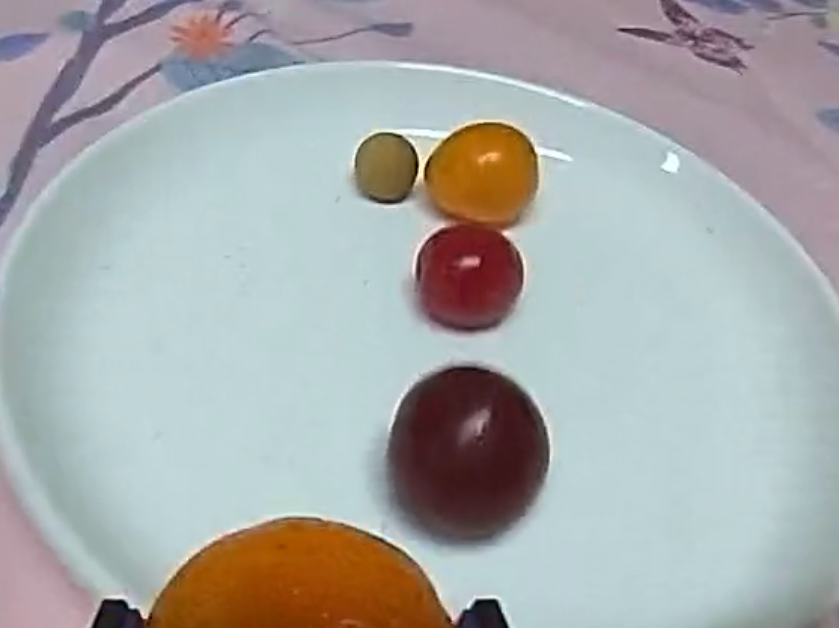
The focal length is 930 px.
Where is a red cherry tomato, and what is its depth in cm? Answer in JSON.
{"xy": [469, 276], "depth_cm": 26.7}
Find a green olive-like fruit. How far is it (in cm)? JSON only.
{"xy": [386, 163], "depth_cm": 31.0}
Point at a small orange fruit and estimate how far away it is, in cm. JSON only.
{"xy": [479, 170], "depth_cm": 29.8}
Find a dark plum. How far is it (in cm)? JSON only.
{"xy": [469, 454], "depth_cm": 21.2}
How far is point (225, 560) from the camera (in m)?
0.11
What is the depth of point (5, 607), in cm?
21.6
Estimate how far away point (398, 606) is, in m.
0.11
